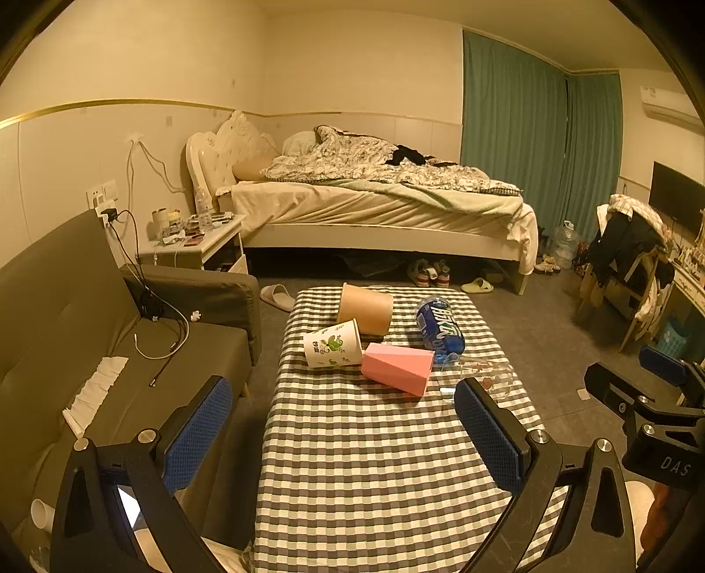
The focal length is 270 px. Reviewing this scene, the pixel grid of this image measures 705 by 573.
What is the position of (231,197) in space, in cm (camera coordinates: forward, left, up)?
(135.7, 62.7, 59.0)

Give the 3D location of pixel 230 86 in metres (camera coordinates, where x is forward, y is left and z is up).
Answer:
(1.465, 0.865, 1.670)

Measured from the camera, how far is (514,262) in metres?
1.58

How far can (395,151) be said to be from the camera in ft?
5.62

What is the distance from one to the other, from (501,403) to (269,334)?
3.489 feet

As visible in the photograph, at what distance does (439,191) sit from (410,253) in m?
0.51

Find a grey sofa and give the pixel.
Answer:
(88, 344)

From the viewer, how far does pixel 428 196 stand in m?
1.31

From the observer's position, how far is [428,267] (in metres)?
1.61

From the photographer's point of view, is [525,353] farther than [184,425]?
Yes

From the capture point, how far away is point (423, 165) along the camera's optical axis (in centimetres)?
176.4

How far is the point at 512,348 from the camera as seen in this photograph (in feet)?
3.78

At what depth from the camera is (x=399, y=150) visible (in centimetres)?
174.5

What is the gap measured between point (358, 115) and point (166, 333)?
2.61 metres

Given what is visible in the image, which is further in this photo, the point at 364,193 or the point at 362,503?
the point at 364,193

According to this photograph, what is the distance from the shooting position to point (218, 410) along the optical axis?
0.10 m

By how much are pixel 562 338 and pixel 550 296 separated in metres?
0.53

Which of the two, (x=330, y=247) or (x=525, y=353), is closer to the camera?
(x=525, y=353)
